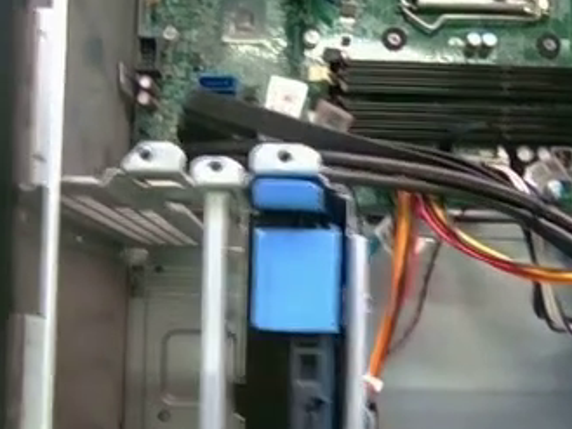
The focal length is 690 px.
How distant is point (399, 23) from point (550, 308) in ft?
0.504

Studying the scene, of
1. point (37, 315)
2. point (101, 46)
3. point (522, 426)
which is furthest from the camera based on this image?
point (522, 426)

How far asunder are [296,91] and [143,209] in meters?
0.074

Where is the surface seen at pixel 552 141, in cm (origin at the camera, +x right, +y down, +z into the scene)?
(12.4, -3.4, 31.7)

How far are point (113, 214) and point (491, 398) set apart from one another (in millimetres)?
196

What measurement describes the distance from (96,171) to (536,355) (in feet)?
0.712

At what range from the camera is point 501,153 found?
30.8 cm

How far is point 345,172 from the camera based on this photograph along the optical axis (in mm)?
252

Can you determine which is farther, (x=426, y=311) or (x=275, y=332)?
(x=426, y=311)

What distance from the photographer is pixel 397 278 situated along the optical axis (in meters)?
0.260

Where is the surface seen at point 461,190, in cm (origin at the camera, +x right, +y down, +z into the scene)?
(6.7, -0.9, 25.9)

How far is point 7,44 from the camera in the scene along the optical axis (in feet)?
0.567

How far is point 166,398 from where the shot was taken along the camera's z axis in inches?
12.71

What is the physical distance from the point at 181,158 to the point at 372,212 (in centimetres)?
11.5

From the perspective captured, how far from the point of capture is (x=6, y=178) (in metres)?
0.167

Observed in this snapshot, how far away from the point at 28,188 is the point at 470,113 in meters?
0.213

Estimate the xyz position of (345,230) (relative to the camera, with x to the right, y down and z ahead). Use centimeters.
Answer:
(1.6, 0.4, 18.6)

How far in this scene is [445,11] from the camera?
1.094ft

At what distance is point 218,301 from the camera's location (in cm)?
18.0

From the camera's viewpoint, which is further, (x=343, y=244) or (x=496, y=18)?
(x=496, y=18)

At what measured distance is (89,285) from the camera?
277mm

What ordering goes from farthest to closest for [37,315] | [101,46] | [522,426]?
[522,426], [101,46], [37,315]

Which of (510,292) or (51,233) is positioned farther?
(510,292)
